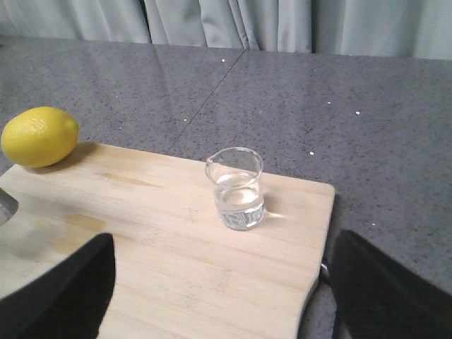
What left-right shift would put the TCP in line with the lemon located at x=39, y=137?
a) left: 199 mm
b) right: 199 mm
a) left: 199 mm
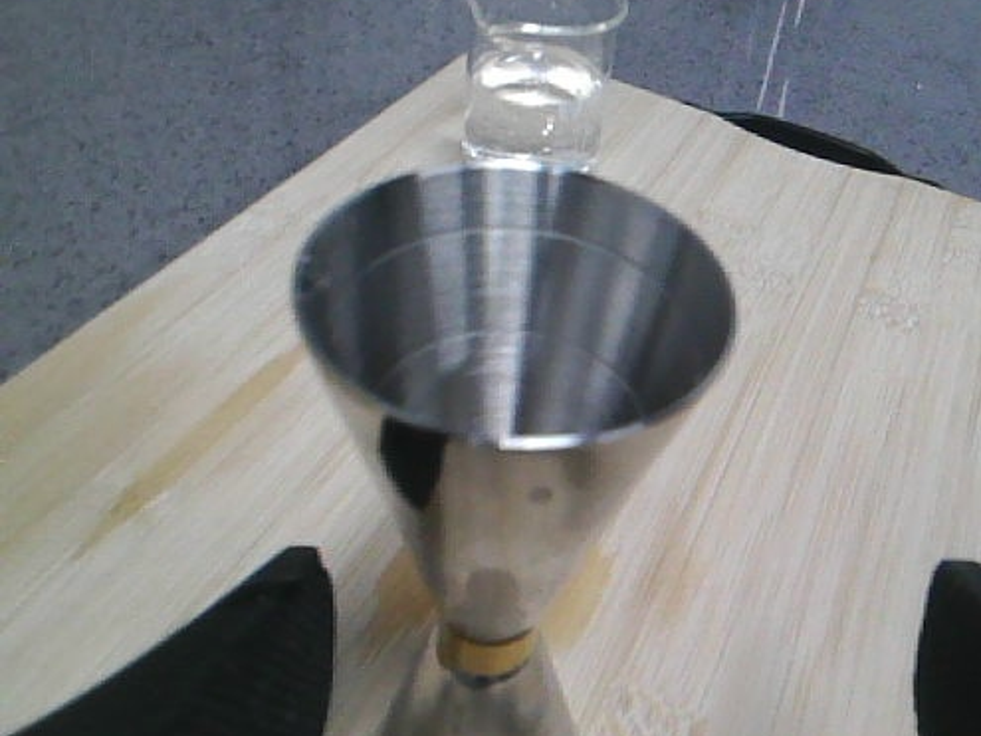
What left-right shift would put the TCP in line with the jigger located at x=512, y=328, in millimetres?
Left: 15 mm
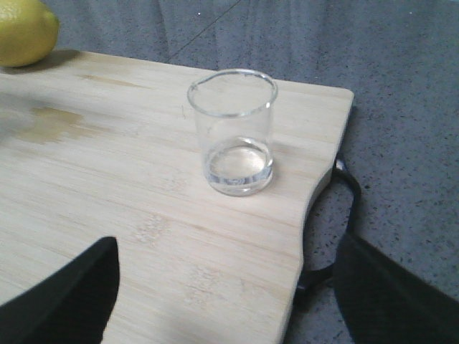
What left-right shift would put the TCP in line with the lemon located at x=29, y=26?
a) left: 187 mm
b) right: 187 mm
a) left: 187 mm
